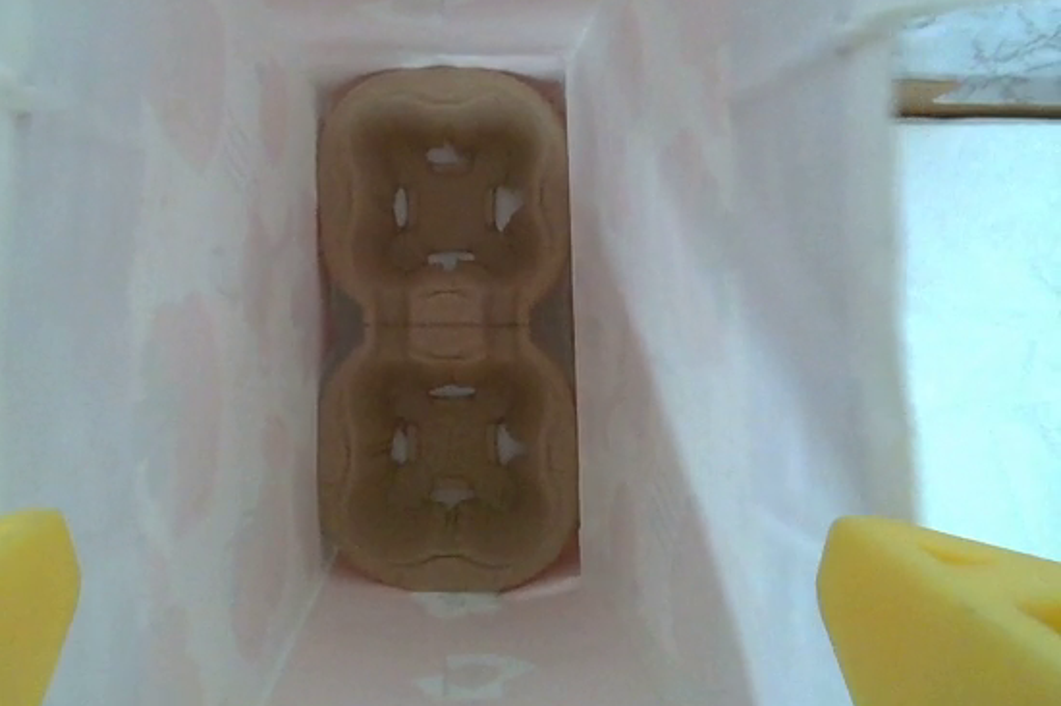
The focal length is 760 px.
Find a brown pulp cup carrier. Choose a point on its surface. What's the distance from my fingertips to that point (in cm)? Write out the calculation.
Where the fingertips would meet: pixel (448, 552), depth ≈ 9.3 cm
Brown pulp cup carrier: pixel (446, 415), depth ≈ 35.0 cm
Forward = object depth − fingertip depth = 35.0 − 9.3 = 25.7 cm
Right of the fingertips ≈ 0.1 cm
Down from the fingertips ≈ 3.6 cm
Total distance = √(forward² + right² + down²) = √(25.7² + 0.1² + 3.6²) = 26.0 cm
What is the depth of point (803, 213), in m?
0.12
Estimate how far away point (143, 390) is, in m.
0.15
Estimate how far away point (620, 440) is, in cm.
25.1
